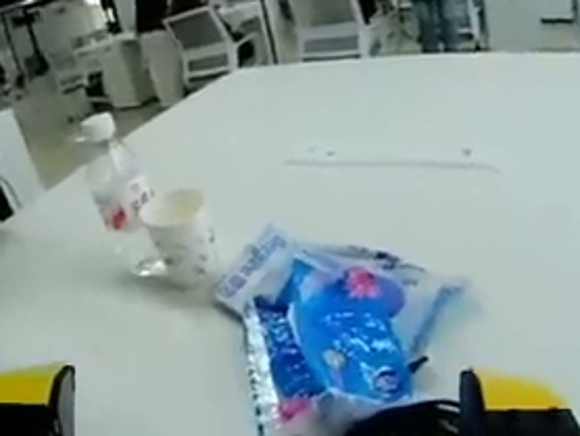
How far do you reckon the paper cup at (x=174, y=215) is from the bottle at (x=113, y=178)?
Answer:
approx. 7.1 cm
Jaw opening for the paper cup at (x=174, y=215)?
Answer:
approx. 5.8 cm
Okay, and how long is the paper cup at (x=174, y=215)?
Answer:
approx. 9.8 cm
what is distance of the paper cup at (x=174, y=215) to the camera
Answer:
approx. 42.3 cm
